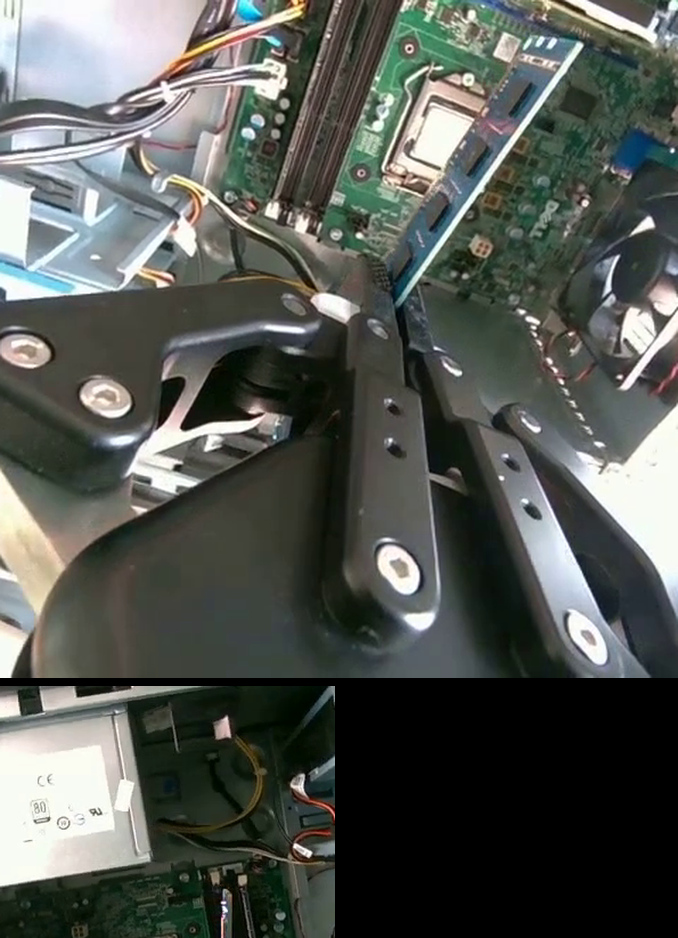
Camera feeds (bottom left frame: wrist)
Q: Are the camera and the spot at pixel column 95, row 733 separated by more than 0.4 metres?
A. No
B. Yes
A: A
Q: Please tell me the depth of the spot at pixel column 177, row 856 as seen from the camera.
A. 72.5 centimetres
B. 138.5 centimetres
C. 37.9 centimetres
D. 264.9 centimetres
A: C
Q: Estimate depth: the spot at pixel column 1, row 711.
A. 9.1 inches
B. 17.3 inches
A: A
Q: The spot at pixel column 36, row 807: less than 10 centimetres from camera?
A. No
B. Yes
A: A
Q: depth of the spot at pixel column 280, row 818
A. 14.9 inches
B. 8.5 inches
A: A
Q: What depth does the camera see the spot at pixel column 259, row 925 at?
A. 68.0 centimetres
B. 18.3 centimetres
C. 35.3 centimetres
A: C
